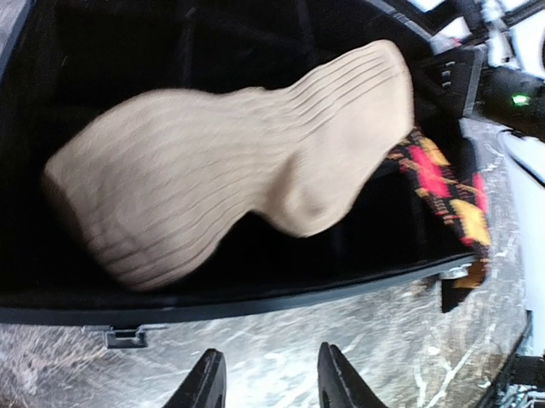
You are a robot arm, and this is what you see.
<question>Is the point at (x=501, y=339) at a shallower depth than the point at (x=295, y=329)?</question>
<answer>No</answer>
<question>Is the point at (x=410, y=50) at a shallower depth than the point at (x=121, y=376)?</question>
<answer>No</answer>
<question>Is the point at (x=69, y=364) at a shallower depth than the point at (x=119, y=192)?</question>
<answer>No</answer>
